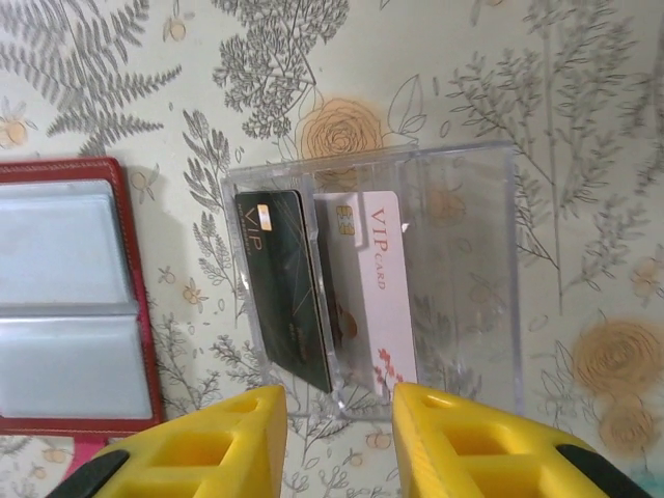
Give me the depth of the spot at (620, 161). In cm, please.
about 17.9cm

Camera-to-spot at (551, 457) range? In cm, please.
about 5.9cm

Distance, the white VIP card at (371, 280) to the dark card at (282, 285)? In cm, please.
about 4.1cm

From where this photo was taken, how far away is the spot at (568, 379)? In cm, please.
about 20.5cm

